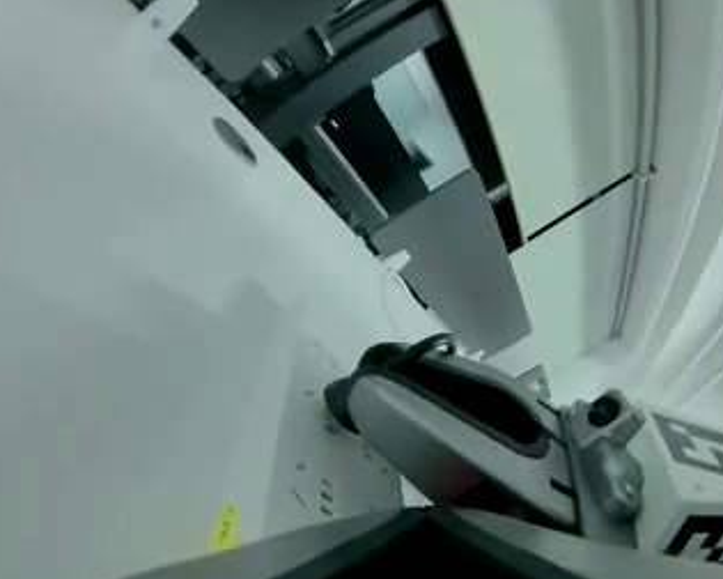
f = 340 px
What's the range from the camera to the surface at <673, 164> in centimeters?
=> 93.3 cm
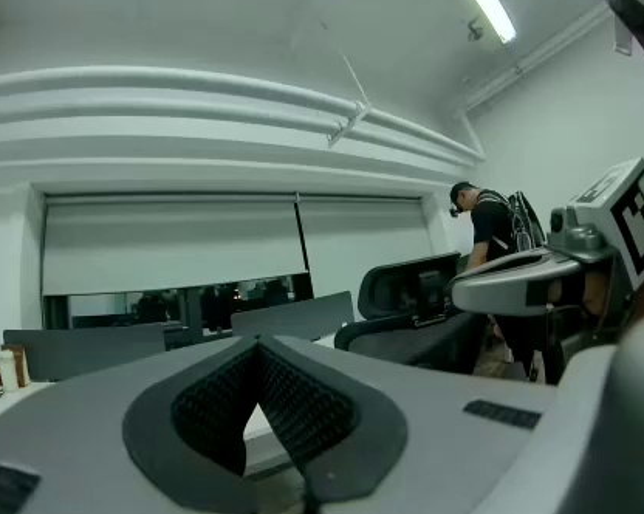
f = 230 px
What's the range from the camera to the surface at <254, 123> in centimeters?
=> 111.2 cm
